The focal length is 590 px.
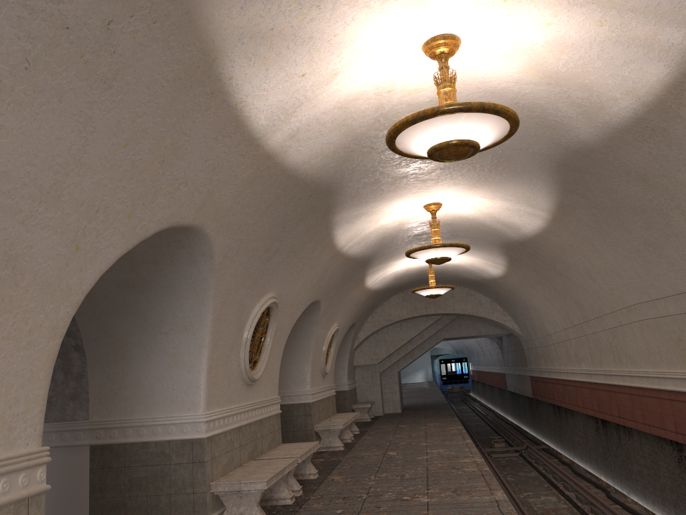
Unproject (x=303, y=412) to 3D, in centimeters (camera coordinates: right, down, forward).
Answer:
(-79, 313, 1204)

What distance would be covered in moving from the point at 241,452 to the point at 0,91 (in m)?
5.63

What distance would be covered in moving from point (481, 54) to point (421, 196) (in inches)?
159

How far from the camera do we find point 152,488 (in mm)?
6189

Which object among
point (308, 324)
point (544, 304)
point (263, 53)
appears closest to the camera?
point (263, 53)

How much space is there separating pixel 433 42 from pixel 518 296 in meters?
11.4

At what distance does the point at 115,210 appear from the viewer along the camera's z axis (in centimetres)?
391

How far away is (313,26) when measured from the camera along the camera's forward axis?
400cm

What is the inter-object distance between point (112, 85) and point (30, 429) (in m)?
2.05

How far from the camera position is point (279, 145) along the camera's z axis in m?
5.27

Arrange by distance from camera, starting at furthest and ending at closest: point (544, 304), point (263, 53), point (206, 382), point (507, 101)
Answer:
point (544, 304) > point (206, 382) > point (507, 101) > point (263, 53)

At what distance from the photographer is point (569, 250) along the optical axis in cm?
941

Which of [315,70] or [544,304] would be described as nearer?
[315,70]

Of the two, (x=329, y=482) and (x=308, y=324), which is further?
(x=308, y=324)

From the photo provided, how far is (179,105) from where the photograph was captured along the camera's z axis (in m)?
3.84

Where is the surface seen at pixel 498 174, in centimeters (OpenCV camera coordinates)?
(203, -108, 774)

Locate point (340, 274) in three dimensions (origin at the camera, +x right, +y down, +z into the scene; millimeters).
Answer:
(-44, 320, 11128)

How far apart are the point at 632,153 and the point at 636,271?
8.71ft

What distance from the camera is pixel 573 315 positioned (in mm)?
11749

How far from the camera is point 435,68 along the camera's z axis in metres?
5.04

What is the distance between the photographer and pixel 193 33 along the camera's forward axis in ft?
11.2

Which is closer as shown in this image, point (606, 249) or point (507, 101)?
point (507, 101)

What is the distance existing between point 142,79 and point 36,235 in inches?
41.8
